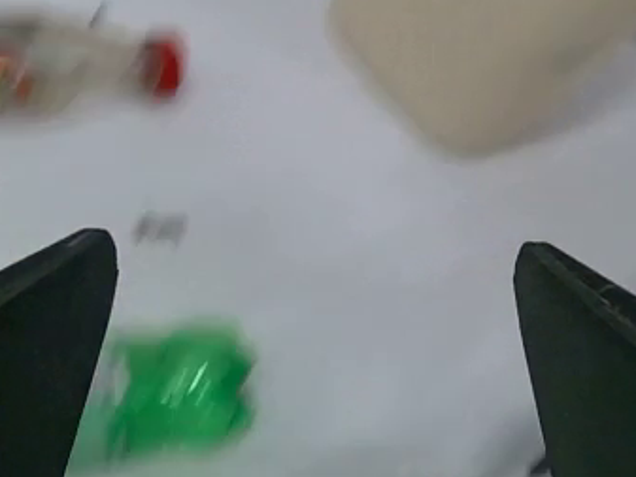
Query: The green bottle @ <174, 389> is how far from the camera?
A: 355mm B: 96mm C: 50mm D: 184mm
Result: A
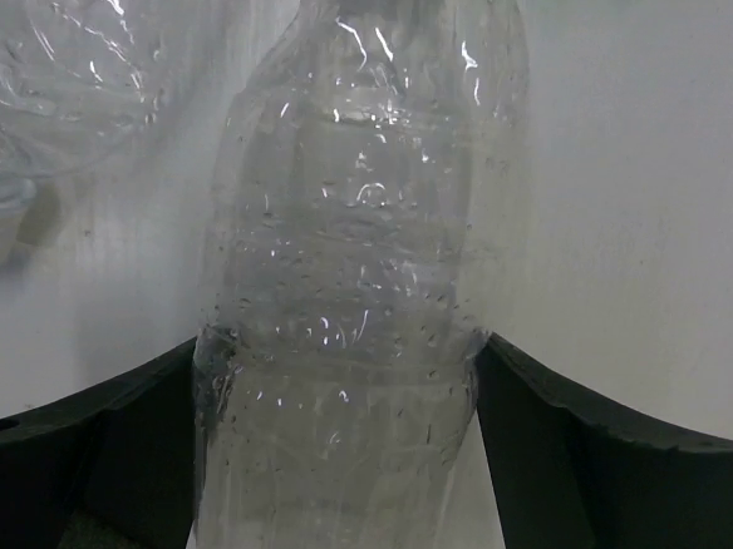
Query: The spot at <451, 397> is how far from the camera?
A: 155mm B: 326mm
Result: A
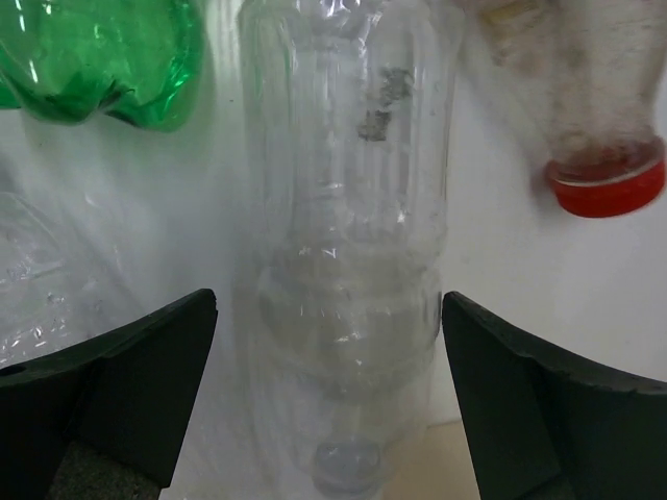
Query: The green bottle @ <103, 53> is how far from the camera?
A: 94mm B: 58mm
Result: A
